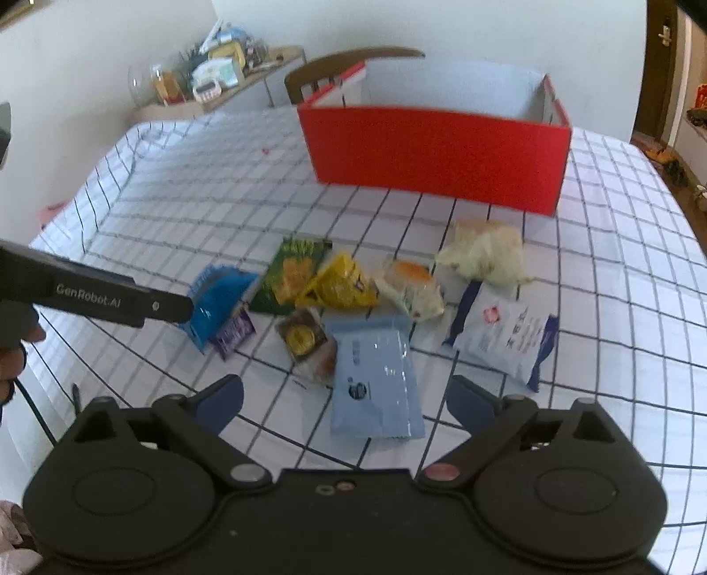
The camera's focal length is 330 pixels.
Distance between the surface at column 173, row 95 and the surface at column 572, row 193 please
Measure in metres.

around 0.960 metres

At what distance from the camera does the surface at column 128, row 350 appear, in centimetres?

around 28.9 centimetres

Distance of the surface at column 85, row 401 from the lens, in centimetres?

around 25.9 centimetres

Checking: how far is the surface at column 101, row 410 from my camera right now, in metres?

around 0.068 metres

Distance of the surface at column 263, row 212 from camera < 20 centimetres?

no

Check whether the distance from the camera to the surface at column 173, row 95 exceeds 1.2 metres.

no

